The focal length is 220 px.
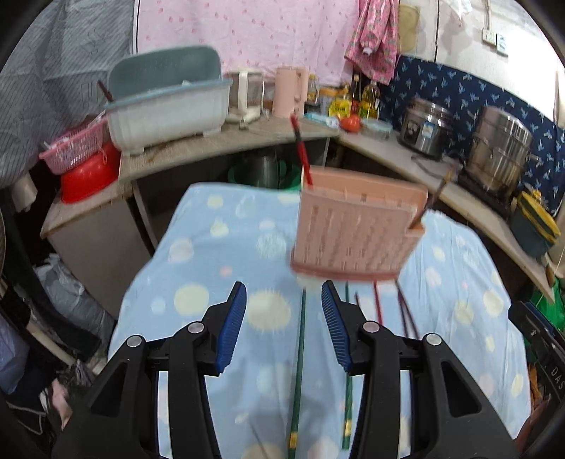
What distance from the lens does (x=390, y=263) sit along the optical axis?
0.300 m

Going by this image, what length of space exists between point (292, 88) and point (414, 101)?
57.3 centimetres

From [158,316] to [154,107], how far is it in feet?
1.728

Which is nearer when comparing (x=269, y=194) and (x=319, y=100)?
(x=269, y=194)

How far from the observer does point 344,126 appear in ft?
2.940

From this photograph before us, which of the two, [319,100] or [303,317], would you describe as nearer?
[303,317]

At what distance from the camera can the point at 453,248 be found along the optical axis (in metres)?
0.384

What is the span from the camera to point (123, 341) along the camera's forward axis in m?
0.206

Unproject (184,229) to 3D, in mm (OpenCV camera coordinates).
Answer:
(-182, 1, 372)

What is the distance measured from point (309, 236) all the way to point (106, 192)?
627 millimetres

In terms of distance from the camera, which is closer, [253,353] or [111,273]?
[253,353]

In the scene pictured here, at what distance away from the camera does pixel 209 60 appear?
56.4 centimetres

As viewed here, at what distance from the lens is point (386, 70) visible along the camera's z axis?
0.927 meters

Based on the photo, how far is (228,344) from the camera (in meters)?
0.077

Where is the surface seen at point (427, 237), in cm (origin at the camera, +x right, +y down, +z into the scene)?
(32.1, 1.7, 40.7)

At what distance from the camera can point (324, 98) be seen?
97.5cm

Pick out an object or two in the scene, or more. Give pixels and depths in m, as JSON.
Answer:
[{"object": "grey-blue dish bin", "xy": [166, 102], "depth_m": 0.461}, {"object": "dark chopstick", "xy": [433, 201], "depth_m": 0.267}, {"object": "blue dotted cloth", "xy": [212, 268], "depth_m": 0.321}, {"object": "red chopstick", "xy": [302, 155], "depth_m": 0.271}, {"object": "pink slotted utensil holder", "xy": [357, 226], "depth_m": 0.258}]

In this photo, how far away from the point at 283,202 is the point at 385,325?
306 mm
